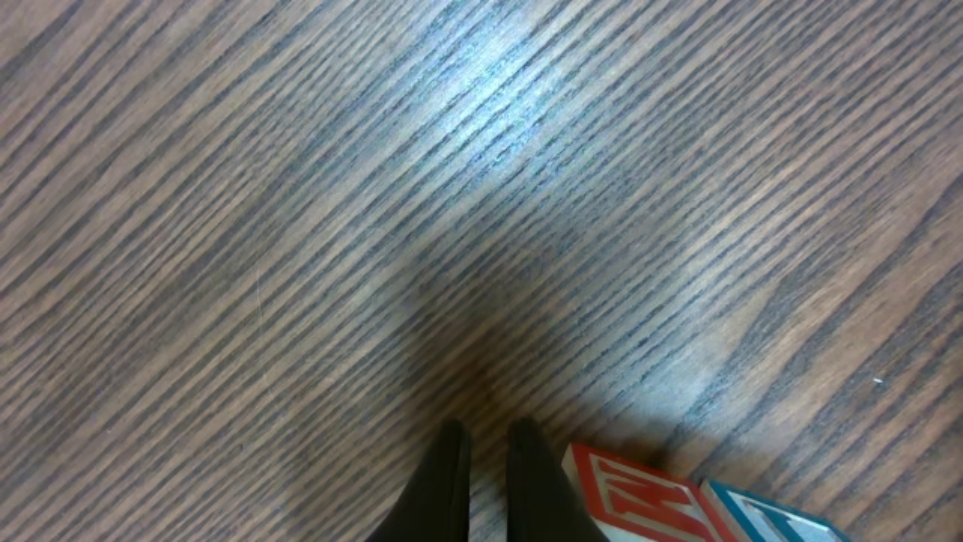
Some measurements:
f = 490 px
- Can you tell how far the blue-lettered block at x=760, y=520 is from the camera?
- Approx. 9.6 cm
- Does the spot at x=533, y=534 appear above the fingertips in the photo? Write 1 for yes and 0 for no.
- 0
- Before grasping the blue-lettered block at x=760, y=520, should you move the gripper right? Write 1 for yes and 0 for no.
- 1
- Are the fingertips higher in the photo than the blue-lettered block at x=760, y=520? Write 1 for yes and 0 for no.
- 1
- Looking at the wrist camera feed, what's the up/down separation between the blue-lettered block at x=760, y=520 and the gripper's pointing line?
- 1.4 cm down
